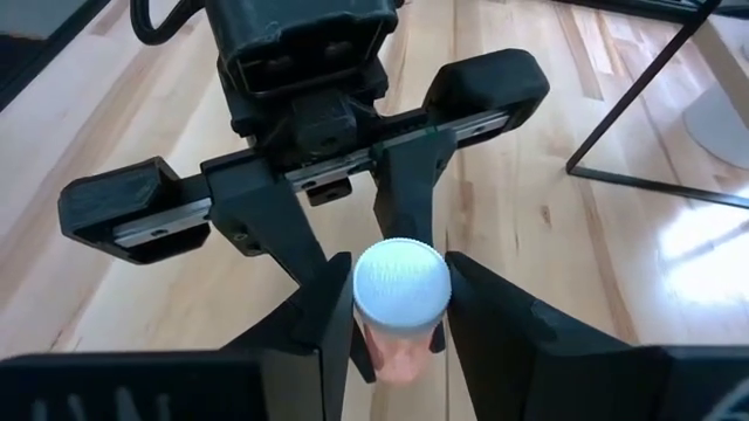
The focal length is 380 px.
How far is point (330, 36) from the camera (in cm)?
11.1
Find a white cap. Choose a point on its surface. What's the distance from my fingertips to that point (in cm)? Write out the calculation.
Where the fingertips would meet: at (408, 274), depth ≈ 10.9 cm
White cap: at (402, 273), depth ≈ 10.1 cm
Forward = object depth − fingertip depth = 10.1 − 10.9 = -0.8 cm
Right of the fingertips ≈ -0.2 cm
Down from the fingertips ≈ -0.2 cm
Total distance = √(forward² + right² + down²) = √((-0.8)² + (-0.2)² + (-0.2)²) = 0.8 cm
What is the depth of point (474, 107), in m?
0.149
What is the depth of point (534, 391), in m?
0.060
